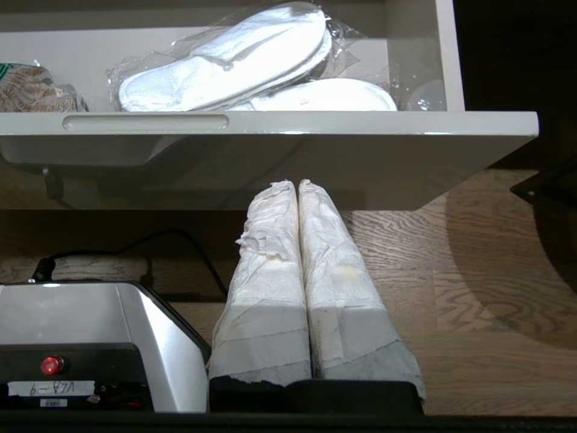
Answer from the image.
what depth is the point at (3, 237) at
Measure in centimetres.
82.4 cm

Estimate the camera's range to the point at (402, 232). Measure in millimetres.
847 mm

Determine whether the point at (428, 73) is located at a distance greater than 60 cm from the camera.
no

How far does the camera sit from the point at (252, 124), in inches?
10.7 in

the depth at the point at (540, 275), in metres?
0.842 m

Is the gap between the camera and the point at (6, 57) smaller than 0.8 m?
yes

